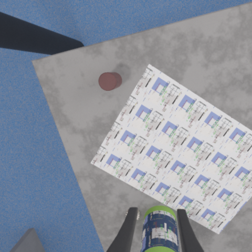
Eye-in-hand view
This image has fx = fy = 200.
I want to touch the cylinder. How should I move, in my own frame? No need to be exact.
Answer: 0.07 m left, 0.10 m up, 0.17 m forward
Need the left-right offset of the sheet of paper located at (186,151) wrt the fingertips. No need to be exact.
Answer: 0.05 m right
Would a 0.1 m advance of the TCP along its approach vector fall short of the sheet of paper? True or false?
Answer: true
